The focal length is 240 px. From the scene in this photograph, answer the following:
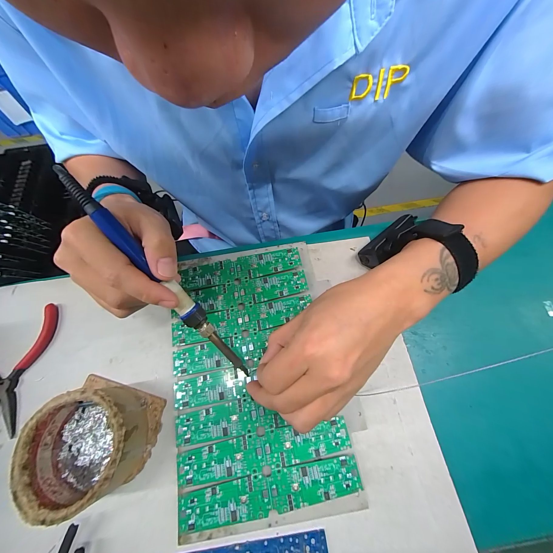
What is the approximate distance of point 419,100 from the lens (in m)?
0.208

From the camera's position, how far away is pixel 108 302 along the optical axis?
183 millimetres

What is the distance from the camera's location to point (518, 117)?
0.202 meters

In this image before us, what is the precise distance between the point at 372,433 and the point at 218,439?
0.139 meters

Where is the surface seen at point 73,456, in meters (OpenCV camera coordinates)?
(-0.180, 0.159, 0.211)

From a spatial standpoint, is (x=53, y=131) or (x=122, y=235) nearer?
(x=122, y=235)

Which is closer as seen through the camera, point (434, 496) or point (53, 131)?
point (434, 496)

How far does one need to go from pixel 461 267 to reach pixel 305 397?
0.166 meters

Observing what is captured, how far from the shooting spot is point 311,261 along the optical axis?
0.282 metres

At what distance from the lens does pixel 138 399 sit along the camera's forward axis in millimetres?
227

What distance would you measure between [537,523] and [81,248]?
1.330ft

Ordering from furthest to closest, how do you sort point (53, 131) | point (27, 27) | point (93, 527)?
1. point (53, 131)
2. point (93, 527)
3. point (27, 27)

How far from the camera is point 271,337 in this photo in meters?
0.218

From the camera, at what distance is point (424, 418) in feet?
0.712

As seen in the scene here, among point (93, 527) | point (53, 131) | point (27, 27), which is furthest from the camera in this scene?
point (53, 131)

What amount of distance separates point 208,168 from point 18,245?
455 millimetres

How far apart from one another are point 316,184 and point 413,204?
1042 mm

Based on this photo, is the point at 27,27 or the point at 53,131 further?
the point at 53,131

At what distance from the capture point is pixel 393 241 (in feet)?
0.791

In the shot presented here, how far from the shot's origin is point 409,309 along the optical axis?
0.189m

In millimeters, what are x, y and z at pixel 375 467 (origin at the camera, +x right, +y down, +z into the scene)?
(86, 166, 207)

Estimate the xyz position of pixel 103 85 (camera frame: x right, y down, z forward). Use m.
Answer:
(-0.156, -0.172, 0.214)

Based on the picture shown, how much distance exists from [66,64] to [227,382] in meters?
0.306
